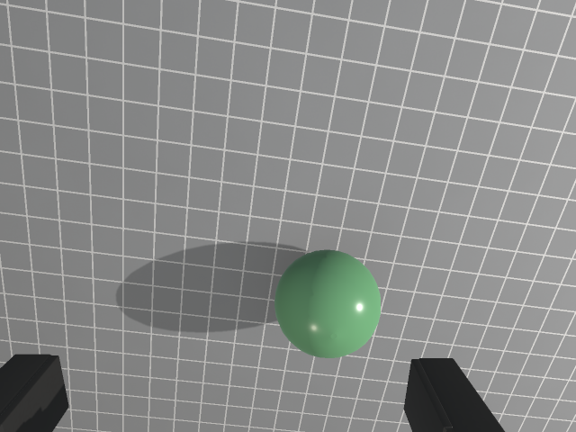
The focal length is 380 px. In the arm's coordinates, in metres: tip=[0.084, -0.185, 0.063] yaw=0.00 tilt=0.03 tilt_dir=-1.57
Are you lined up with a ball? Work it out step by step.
Ball: at (328, 303)
Where the gripper would land: (261, 218)
Error right in the picture ≈ 0.034 m
Error up in the picture ≈ -0.022 m
Picture right, in the arm's axes = (cos(yaw), sin(yaw)) = (cos(0.00), sin(0.00)) = (1.000, 0.000)
Picture up, in the arm's axes = (-sin(yaw), cos(yaw)) = (0.000, 1.000)
Move = error right × picture right + error up × picture up = 0.034 × (1.000, 0.000) + (-0.022) × (0.000, 1.000) = (0.034, -0.022) m
Goal = tip + move = (0.084, -0.185) + (0.034, -0.022) = (0.118, -0.207) m
Length of the move = √(0.034² + (-0.022)²) = 0.040 m
Lined up (within 0.02 m)? 0.040 ≥ 0.02, so no
